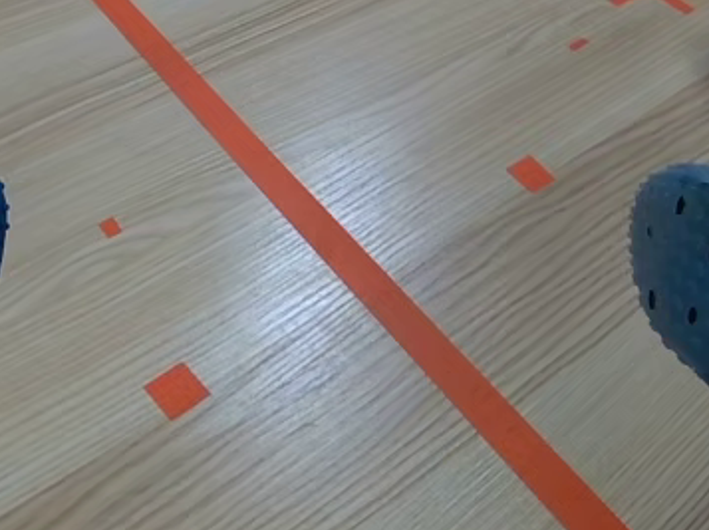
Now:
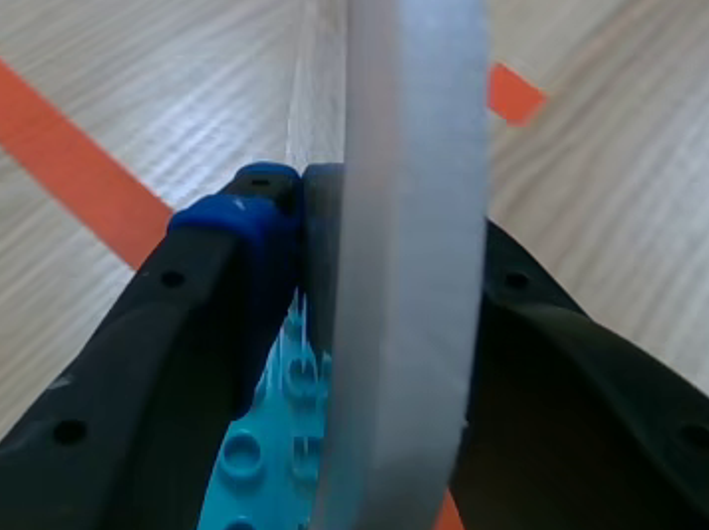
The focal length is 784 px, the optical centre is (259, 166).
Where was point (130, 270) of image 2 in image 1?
[297, 233]
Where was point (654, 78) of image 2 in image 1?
[631, 177]
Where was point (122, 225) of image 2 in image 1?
[295, 211]
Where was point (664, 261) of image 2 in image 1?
[605, 278]
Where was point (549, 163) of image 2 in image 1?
[547, 216]
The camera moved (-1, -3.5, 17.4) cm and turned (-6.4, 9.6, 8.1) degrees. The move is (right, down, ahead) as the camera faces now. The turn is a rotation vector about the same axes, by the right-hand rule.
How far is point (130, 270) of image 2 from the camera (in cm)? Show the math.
Same point in image 1: (297, 233)
Lens distortion: small
Without the rotation = (297, 233) rotated by (6.4, -9.6, -8.1) degrees = (168, 149)
Disparity in y = 149 − 270 = -121 px
Pixels from centre = 149 − 166 = -17 px
Depth = (focal length × move down − pixels from centre × move ahead) / disparity = (784 × (-3.5) − (-17) × 17.4) / (-121) = (-2744 − (-295.8)) / (-121) = -2448.2 / (-121) = 20.2 cm
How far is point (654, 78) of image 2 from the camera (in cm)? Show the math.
Same point in image 1: (631, 177)
Lens distortion: small
Without the rotation = (631, 177) rotated by (6.4, -9.6, -8.1) degrees = (475, 50)
Disparity in x = 475 − 654 = -179 px
Pixels from centre = 475 − 259 = 216 px
Depth = (focal length × move right − pixels from centre × move ahead) / disparity = (784 × (-1) − 216 × 17.4) / (-179) = (-784 − 3758.4) / (-179) = -4542.4 / (-179) = 25.4 cm
